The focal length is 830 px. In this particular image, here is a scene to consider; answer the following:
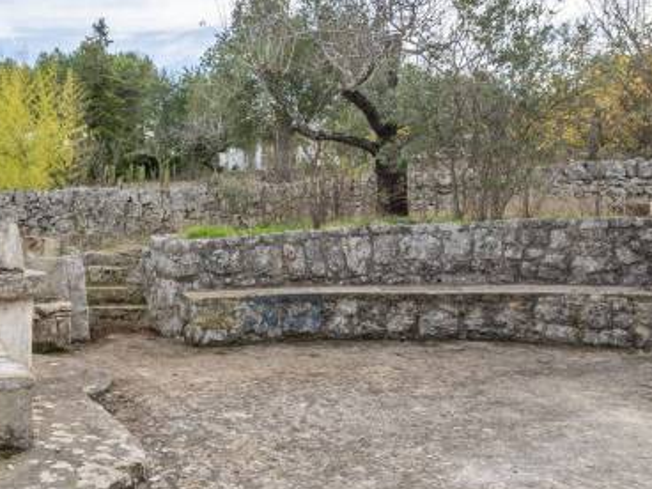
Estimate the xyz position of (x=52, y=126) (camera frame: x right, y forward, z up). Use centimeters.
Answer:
(-724, 2163, 312)

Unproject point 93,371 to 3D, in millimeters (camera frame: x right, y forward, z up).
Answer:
(-1782, 6148, -966)

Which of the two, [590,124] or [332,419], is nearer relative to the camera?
[332,419]

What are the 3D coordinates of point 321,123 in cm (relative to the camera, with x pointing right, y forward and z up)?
(-12, 1831, 262)

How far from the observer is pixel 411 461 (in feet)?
14.0

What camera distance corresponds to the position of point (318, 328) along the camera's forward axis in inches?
318

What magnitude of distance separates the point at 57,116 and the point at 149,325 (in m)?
16.8

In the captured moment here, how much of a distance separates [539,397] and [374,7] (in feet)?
25.0

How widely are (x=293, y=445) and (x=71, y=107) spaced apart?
21559mm

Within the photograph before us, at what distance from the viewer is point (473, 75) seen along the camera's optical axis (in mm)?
10190

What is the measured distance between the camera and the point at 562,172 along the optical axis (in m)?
14.1

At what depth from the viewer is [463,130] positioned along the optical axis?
983 centimetres

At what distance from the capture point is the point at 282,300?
26.3ft

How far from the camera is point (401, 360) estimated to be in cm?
715

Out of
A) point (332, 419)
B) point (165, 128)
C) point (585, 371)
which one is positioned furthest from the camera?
point (165, 128)

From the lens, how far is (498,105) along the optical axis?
9692mm

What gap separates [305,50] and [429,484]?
1260cm

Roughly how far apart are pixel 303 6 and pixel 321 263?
723cm

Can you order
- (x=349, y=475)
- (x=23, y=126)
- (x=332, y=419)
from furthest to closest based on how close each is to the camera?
1. (x=23, y=126)
2. (x=332, y=419)
3. (x=349, y=475)

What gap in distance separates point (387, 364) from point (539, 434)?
2247 millimetres

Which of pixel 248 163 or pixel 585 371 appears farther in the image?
pixel 248 163

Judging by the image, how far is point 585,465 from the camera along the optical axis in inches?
168

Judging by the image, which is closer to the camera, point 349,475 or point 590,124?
point 349,475
